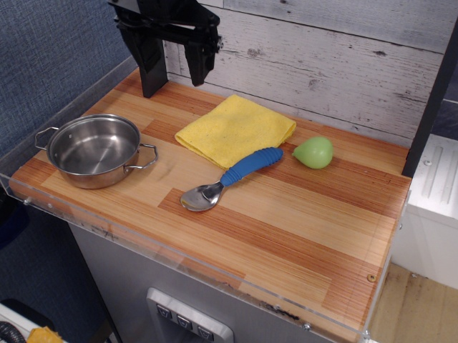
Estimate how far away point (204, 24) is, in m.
0.33
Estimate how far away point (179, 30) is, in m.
0.36
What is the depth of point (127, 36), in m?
0.37
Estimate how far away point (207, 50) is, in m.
0.36
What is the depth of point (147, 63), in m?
0.40
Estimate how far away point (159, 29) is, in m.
0.36
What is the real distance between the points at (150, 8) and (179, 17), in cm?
2.4
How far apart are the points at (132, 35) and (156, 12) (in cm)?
4.0
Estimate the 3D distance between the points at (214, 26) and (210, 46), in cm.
2.0
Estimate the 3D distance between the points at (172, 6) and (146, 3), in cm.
2.0
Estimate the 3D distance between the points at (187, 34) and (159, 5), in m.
0.04
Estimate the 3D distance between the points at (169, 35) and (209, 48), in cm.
3.7
